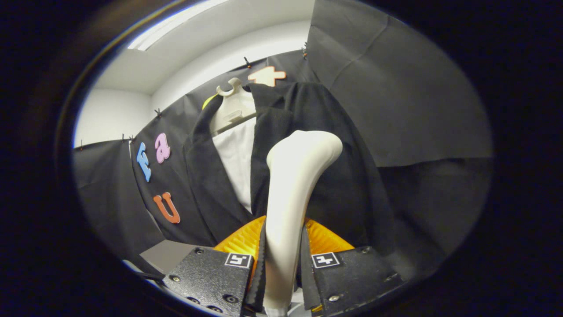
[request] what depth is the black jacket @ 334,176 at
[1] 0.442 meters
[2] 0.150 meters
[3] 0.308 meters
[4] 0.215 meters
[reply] [4] 0.215 meters
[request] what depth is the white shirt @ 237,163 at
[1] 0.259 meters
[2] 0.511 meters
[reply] [1] 0.259 meters
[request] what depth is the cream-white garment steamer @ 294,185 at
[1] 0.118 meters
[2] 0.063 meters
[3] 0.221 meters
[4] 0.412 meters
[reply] [1] 0.118 meters
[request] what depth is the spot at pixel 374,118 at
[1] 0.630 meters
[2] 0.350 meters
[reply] [2] 0.350 meters
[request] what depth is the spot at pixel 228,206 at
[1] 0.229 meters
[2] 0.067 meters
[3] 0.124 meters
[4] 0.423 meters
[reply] [1] 0.229 meters
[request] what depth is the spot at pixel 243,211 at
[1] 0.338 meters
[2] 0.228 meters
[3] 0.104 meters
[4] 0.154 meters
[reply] [2] 0.228 meters
